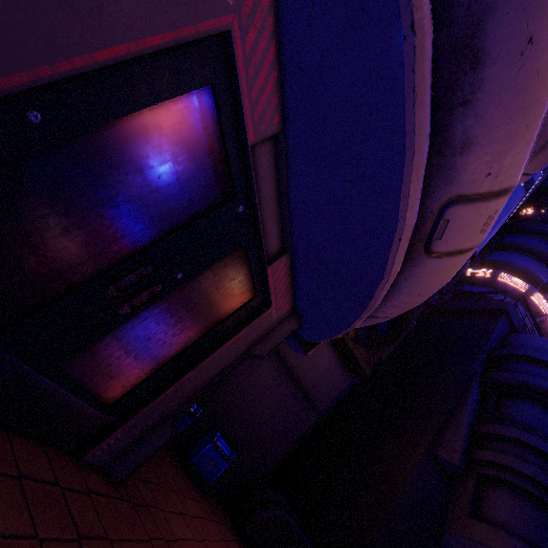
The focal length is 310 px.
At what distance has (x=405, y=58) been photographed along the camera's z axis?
1.64 metres

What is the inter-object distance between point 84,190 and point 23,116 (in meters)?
0.46

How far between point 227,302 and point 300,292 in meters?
1.02

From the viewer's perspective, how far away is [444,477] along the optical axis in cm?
972

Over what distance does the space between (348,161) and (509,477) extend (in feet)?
34.3

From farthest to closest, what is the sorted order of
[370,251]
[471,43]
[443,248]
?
[443,248] → [370,251] → [471,43]

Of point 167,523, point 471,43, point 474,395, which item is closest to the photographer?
point 471,43

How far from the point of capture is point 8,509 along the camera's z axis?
176 centimetres

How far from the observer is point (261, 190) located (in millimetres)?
2852

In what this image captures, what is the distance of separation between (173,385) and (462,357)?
12.5 m

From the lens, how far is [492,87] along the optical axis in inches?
75.5

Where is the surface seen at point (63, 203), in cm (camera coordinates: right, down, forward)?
(-126, -42, 184)

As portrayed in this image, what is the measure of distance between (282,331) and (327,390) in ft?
24.9

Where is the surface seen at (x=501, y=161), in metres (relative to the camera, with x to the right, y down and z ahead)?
(1.62, -0.80, 2.22)

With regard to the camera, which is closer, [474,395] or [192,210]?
[192,210]

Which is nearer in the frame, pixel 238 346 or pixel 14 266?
pixel 14 266

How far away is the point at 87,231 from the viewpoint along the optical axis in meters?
2.02

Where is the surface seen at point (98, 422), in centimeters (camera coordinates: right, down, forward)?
(-171, 146, 294)

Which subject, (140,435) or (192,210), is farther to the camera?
(140,435)

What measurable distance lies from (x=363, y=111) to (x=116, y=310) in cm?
229

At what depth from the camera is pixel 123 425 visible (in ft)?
10.1

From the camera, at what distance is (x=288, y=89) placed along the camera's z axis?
2305mm

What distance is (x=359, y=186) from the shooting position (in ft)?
7.56
